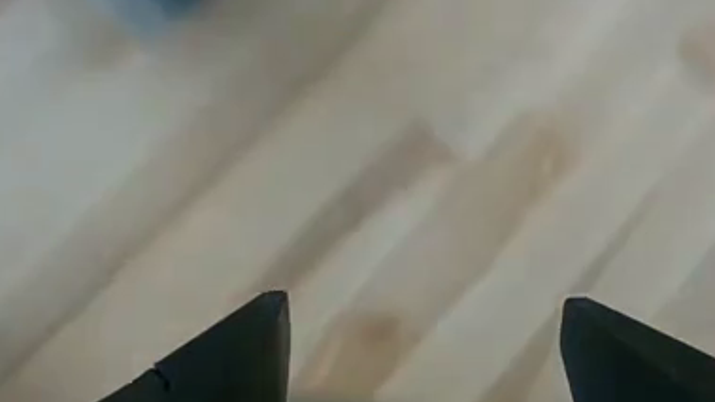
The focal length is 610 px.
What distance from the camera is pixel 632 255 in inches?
14.17

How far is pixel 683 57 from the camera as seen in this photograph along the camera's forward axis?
1.249 feet

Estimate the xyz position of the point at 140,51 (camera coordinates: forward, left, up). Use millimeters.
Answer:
(335, 117, 80)

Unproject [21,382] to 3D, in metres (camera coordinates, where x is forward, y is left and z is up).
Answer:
(0.307, 0.167, -0.090)

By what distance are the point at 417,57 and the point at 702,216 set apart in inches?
7.95

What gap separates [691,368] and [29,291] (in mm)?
317

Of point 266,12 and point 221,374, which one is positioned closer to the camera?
point 221,374

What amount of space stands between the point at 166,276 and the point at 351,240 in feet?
0.327

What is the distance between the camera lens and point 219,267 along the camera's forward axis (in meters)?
0.327

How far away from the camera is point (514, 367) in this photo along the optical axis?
34.2cm

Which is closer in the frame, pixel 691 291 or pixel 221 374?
pixel 221 374

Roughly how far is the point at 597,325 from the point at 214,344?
56mm

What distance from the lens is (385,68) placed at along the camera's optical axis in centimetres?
35.4

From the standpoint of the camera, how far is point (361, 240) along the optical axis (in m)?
0.339

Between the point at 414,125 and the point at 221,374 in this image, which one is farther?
the point at 414,125

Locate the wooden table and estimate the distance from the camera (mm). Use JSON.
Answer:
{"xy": [563, 116], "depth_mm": 365}

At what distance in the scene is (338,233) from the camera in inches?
13.31

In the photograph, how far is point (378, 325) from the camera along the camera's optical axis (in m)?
0.335
